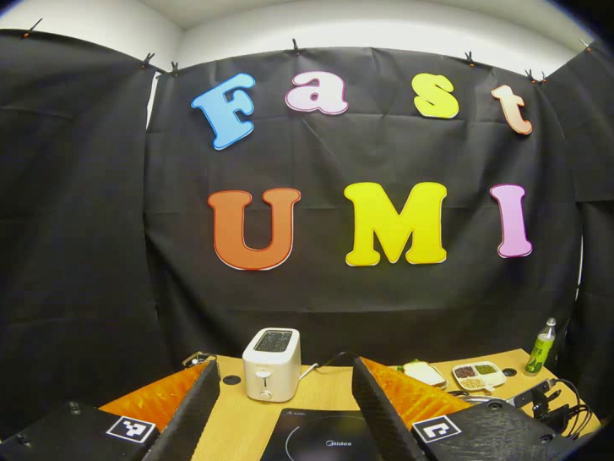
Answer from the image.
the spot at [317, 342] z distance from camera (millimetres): 800
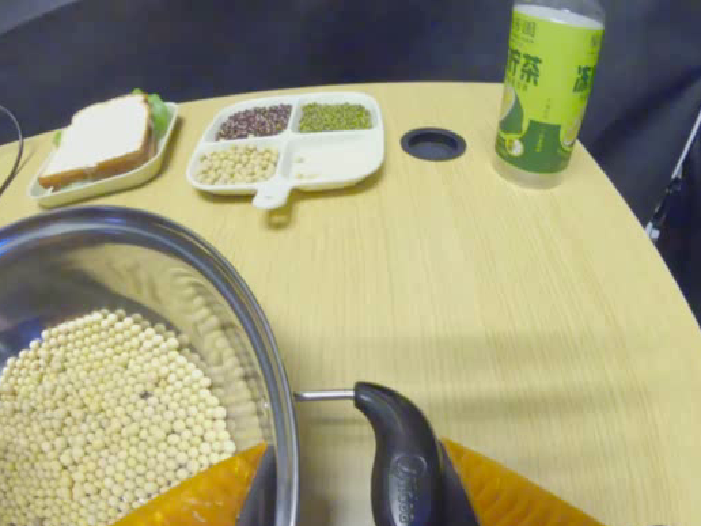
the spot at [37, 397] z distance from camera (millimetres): 188
